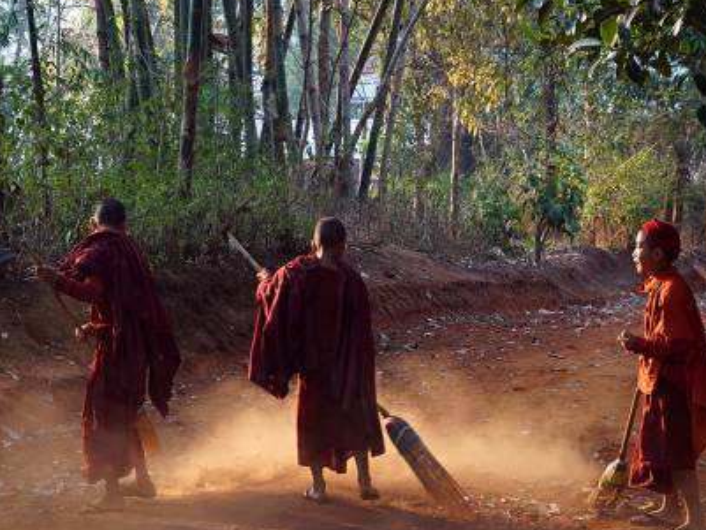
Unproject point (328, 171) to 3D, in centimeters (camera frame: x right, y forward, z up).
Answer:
(-27, 1259, 102)

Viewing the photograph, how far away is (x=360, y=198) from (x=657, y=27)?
34.7ft

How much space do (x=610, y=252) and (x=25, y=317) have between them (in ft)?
39.2

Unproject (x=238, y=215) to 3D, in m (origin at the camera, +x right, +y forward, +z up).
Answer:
(-1.08, 10.87, 0.46)

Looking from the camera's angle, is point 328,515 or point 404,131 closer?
point 328,515

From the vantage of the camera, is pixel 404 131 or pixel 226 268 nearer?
pixel 226 268

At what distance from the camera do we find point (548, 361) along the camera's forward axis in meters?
9.67

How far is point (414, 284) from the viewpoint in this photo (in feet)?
42.1

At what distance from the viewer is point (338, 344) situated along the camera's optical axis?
235 inches

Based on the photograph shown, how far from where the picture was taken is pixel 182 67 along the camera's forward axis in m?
9.88

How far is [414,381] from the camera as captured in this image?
9.26 metres

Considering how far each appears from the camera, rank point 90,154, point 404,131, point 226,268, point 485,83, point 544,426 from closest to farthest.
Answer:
point 544,426 → point 90,154 → point 226,268 → point 485,83 → point 404,131

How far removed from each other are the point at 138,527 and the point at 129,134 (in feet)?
15.6

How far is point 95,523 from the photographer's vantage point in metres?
5.46

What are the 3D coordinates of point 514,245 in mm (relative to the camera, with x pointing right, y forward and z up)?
(2431, 17525, 295)

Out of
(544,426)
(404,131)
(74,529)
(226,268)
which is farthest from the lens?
(404,131)

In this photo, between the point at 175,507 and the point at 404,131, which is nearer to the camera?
the point at 175,507

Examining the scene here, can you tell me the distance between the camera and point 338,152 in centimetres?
1303

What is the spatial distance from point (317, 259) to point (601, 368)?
3874mm

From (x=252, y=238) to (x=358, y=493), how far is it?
527cm

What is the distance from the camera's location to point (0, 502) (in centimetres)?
595

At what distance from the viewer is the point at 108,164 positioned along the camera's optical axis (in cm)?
927

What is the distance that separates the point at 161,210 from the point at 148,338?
3.51 metres
